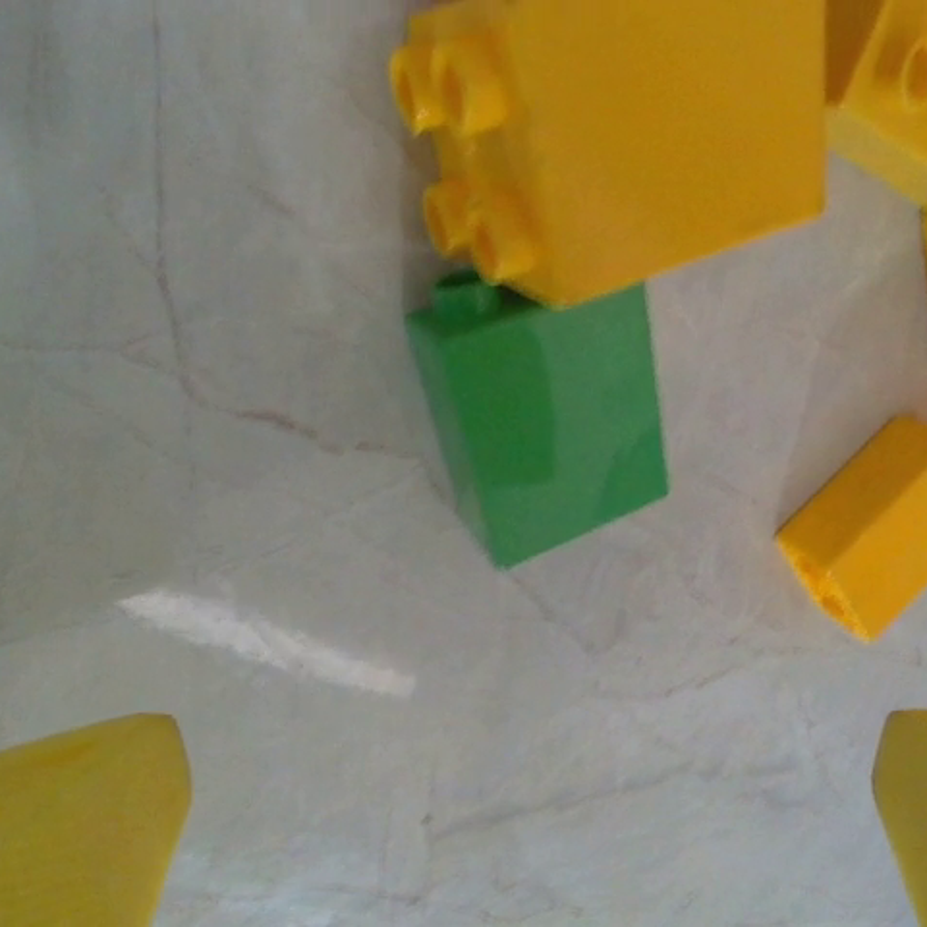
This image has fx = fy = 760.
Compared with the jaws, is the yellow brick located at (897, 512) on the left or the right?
right
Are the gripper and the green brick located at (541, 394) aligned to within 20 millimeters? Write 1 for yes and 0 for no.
0
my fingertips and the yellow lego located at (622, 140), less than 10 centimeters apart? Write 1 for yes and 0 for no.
1
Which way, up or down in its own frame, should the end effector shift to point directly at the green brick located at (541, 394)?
up
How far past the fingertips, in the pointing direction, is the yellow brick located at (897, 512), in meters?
0.065
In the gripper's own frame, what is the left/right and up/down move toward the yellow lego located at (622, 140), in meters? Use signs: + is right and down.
0.010, -0.068
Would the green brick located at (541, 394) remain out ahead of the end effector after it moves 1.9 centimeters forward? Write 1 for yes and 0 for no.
1
